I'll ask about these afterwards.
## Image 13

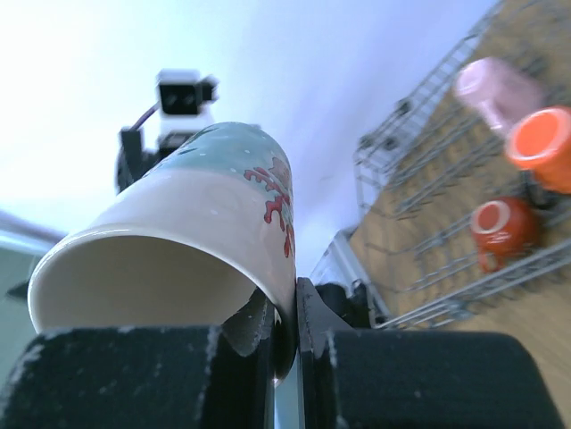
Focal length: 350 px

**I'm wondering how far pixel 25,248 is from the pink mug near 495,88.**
1.002 meters

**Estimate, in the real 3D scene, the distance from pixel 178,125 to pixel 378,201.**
0.589 meters

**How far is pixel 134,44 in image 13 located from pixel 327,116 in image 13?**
0.425 meters

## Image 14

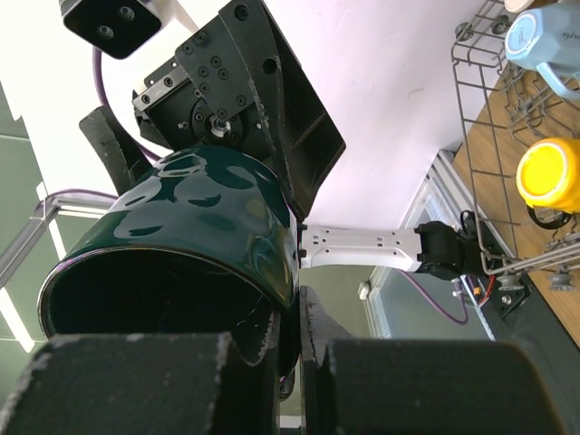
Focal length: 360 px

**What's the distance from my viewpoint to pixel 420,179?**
0.914 meters

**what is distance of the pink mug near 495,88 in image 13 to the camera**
0.513 meters

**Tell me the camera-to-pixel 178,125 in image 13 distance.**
0.375 meters

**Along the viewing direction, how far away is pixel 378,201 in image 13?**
0.855 meters

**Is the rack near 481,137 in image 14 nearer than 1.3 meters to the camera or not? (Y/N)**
Y

